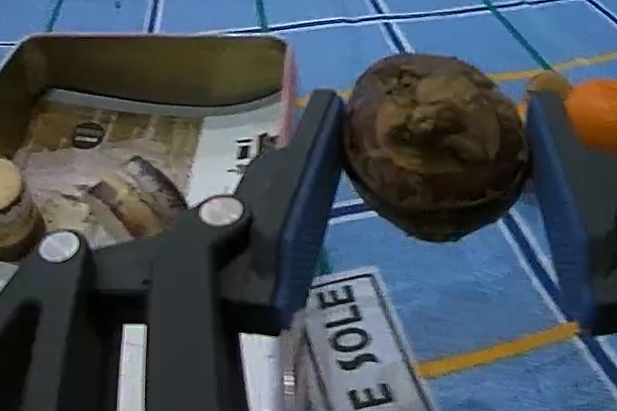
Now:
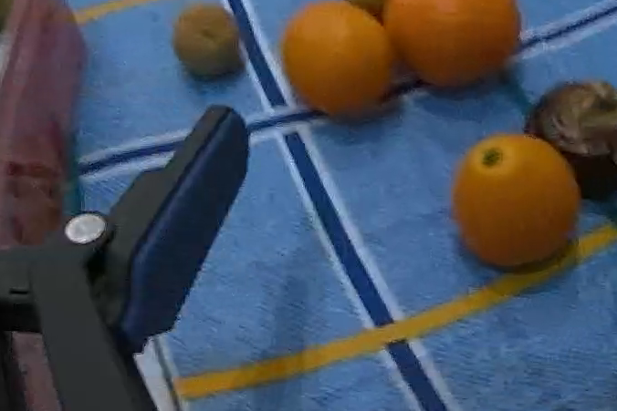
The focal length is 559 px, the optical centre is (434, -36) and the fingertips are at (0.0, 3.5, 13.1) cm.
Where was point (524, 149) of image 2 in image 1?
out of view
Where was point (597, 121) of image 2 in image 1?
out of view
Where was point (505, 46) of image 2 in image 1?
out of view
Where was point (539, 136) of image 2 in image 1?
out of view
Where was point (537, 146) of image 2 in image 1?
out of view
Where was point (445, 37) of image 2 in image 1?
[609, 130]
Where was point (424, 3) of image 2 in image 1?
[593, 106]
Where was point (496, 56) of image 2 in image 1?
out of view
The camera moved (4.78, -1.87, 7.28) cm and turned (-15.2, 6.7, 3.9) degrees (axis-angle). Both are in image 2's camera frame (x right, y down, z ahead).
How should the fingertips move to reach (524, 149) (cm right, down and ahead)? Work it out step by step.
In image 1: out of view, so can't triangulate
Estimated depth ≈ 13.1 cm
Right of the camera ≈ 2.2 cm
Down from the camera ≈ 4.6 cm
Offset = (right, down, depth) - fingertips = (2.2, 4.6, 13.1) - (0.0, 3.5, 13.1) = (2.2, 1.1, 0.0) cm
Would the fingertips close on that exact spot? maybe
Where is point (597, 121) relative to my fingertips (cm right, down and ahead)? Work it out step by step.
In image 1: out of view, so can't triangulate
Estimated depth ≈ 15.6 cm
Right of the camera ≈ 4.8 cm
Down from the camera ≈ 4.6 cm
Offset = (right, down, depth) - fingertips = (4.8, 4.6, 15.6) - (0.0, 3.5, 13.1) = (4.8, 1.1, 2.5) cm
Would the fingertips close on that exact spot? no
